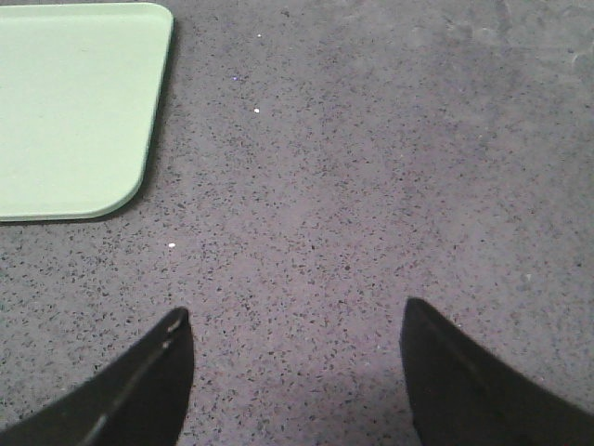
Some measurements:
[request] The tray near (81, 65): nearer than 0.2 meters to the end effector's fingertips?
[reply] No
